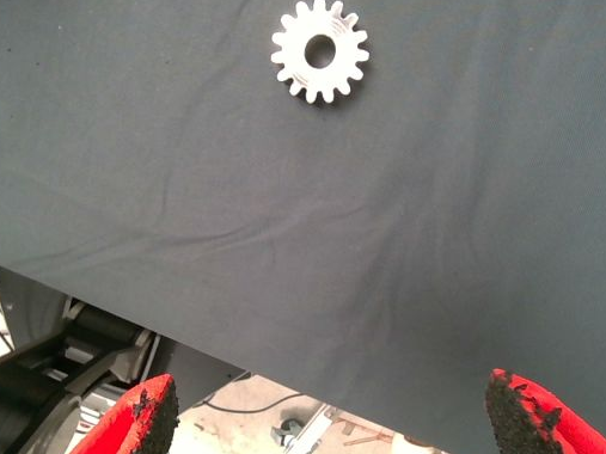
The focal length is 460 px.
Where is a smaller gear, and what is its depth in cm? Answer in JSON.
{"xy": [313, 24], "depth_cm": 25.0}
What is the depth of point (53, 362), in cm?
80.7
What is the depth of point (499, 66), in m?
0.262
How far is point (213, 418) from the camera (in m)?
1.443
